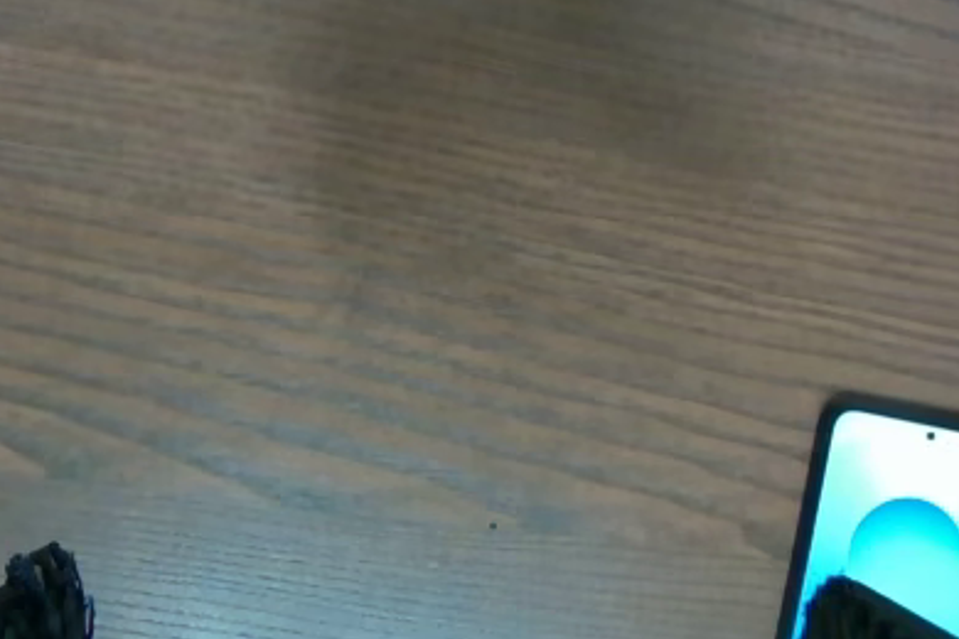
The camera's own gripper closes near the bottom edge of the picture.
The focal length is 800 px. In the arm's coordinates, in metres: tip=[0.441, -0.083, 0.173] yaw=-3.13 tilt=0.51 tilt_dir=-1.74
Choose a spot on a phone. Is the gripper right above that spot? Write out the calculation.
Phone: at (915, 465)
Where the gripper would land: (386, 469)
Error right in the image: about 0.186 m
Error up in the image: about 0.002 m
Image right, in the arm's axes = (cos(yaw), sin(yaw)) = (cos(-3.13), sin(-3.13)) = (-1.000, -0.012)
Image up, in the arm's axes = (-sin(yaw), cos(yaw)) = (0.012, -1.000)
Move = error right * image right + error up * image up = 0.186 * (-1.000, -0.012) + 0.002 * (0.012, -1.000) = (-0.186, -0.004) m
Goal = tip + move = (0.441, -0.083) + (-0.186, -0.004) = (0.255, -0.087) m
Length of the move = sqrt((-0.186)^2 + (-0.004)^2) = 0.186 m
Lined up (within 0.02 m)? 0.186 >= 0.02, so no
